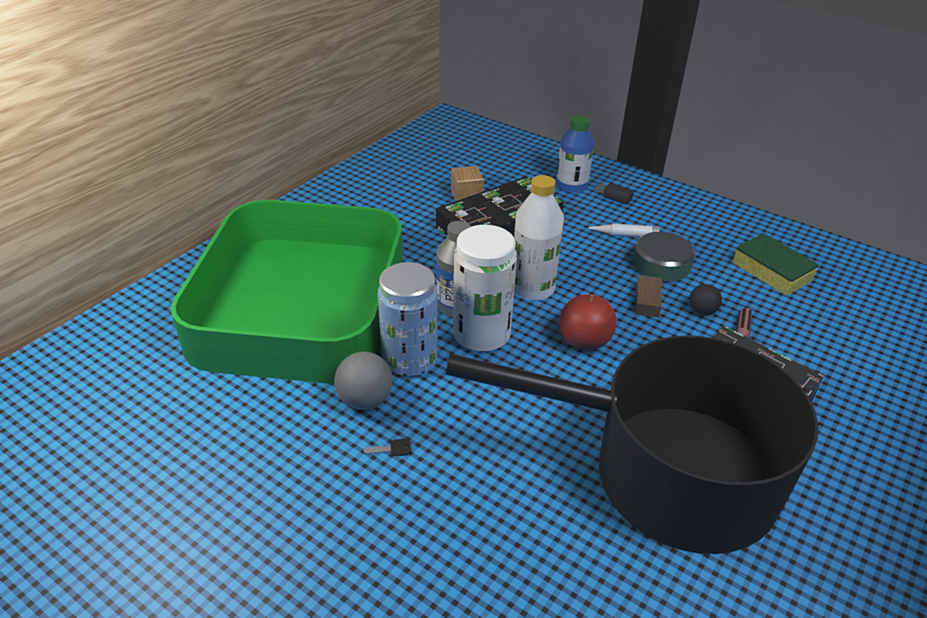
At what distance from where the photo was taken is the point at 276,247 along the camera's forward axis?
1.141m

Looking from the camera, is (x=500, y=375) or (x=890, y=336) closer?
(x=500, y=375)

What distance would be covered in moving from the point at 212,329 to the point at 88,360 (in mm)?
185

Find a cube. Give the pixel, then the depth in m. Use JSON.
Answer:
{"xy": [466, 181], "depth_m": 1.223}

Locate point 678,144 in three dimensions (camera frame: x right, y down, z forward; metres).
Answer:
(0.948, -0.727, 3.402)

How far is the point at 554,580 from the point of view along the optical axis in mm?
739

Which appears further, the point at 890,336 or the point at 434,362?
the point at 890,336

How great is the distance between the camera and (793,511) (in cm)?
80.5

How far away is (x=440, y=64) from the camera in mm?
4018

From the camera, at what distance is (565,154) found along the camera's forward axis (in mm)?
1247

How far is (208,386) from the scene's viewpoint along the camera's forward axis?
3.039ft

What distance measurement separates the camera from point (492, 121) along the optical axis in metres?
1.478

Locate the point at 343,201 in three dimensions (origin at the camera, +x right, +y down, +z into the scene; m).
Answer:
(-0.194, -0.174, 1.248)

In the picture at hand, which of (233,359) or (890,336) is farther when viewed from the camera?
(890,336)

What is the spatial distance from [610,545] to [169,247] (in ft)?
2.469

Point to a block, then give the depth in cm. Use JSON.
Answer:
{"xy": [648, 296], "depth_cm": 104.5}

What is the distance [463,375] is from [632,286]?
418 millimetres

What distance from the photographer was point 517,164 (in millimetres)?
1352

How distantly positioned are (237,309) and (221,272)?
7.2 centimetres
